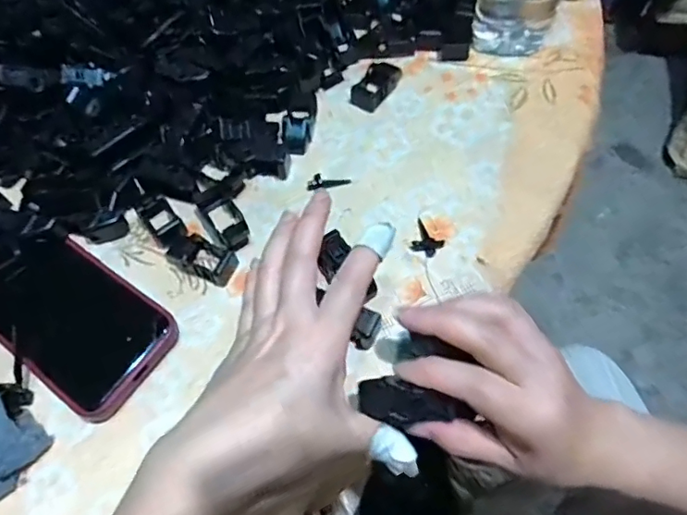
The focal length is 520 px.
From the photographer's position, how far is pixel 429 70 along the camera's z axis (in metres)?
0.442

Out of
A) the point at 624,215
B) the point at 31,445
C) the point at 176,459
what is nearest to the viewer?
the point at 176,459

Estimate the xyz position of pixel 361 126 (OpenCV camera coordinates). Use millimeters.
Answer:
(13, -103, 413)

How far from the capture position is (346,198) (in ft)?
1.244

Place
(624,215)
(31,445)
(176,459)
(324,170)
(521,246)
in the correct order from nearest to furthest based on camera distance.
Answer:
(176,459)
(31,445)
(521,246)
(324,170)
(624,215)

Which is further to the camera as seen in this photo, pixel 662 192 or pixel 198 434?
pixel 662 192

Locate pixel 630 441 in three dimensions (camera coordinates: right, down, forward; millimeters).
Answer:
(163, 105, 310)

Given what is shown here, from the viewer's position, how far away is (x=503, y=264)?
0.348m

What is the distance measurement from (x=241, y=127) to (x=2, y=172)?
7.63 inches

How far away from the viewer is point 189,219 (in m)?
0.371

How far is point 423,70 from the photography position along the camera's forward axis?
442 mm

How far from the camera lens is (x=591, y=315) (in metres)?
1.225

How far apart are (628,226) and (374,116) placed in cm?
113.2

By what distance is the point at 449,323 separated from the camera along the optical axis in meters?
0.264

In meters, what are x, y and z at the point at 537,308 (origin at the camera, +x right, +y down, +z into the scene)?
(0.453, 0.119, 1.259)

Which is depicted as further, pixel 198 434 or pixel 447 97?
pixel 447 97

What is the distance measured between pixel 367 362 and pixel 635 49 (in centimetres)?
177.3

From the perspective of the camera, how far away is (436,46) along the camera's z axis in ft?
1.479

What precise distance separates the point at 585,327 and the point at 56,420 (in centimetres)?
117.0

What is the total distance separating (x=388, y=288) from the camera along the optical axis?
0.341m

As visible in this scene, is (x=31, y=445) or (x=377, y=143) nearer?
(x=31, y=445)

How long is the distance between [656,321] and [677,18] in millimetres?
910

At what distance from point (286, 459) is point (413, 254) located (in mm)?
170
